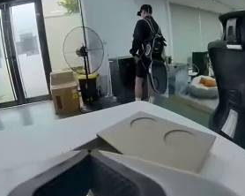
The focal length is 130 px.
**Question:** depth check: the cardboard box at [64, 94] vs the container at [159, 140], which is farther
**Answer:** the cardboard box

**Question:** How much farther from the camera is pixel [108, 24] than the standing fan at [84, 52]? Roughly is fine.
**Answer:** 0.7 m

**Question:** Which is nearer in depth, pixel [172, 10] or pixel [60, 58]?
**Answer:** pixel [60, 58]

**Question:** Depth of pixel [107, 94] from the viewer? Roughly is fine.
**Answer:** 2.8 m

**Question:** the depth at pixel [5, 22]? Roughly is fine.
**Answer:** 1.8 m

